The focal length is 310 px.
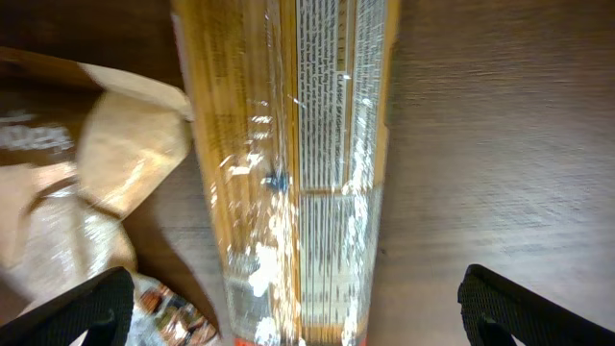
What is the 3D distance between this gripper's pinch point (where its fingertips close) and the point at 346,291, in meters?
0.07

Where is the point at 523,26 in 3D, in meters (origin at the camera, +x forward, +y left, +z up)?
(0.131, -0.091, 0.062)

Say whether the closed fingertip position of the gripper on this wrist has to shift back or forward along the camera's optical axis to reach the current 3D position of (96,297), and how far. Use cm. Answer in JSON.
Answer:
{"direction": "back", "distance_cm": 2.2}

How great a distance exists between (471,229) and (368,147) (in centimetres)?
9.3

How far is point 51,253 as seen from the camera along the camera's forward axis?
154 mm

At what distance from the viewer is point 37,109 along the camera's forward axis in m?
0.13

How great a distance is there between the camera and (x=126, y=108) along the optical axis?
138 mm

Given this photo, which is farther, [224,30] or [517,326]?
[224,30]

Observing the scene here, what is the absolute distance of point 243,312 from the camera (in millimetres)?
169

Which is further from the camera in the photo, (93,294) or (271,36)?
(271,36)

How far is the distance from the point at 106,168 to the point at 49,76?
0.146ft

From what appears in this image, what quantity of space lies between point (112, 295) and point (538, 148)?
0.603 ft

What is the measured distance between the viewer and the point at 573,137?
149mm

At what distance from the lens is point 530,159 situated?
0.15m

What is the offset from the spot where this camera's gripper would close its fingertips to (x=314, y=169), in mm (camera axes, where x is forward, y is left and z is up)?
(32, -3, 35)

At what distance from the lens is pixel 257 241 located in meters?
0.15

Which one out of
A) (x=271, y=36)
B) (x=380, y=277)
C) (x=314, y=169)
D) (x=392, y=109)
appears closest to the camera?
(x=271, y=36)

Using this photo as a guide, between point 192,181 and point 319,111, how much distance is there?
0.09 m

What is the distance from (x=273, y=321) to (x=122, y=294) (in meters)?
0.10

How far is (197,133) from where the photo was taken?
12.9 centimetres

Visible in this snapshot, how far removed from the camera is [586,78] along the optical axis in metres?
0.14

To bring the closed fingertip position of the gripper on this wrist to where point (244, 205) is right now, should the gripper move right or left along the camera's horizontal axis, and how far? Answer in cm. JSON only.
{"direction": "left", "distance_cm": 2.7}

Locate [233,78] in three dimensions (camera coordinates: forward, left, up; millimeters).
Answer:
(115, 27, 35)

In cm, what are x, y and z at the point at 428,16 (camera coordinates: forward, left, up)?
(13.1, -5.0, 6.6)

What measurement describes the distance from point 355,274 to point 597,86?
0.460ft

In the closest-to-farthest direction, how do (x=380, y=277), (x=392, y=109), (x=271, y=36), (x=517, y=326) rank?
(x=517, y=326)
(x=271, y=36)
(x=392, y=109)
(x=380, y=277)

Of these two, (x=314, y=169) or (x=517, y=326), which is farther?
(x=314, y=169)
